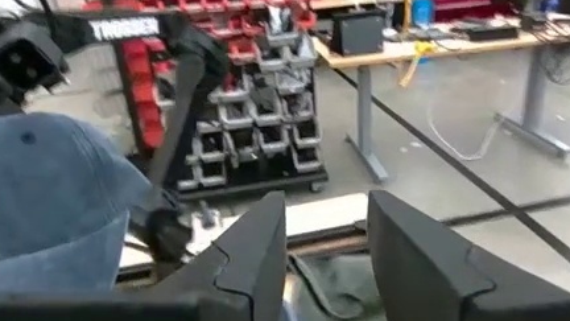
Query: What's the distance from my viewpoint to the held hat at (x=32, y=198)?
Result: 0.3 m.
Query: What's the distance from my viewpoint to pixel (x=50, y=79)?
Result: 0.4 m.
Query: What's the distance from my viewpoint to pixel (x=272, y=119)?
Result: 2.4 m.
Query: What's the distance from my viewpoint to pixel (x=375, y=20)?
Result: 2.3 m.
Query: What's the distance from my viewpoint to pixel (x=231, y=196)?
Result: 2.5 m.
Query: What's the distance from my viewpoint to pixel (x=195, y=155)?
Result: 2.4 m.
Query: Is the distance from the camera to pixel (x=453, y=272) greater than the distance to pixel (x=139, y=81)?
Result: No.
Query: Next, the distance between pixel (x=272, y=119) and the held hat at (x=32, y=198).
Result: 2.1 m.
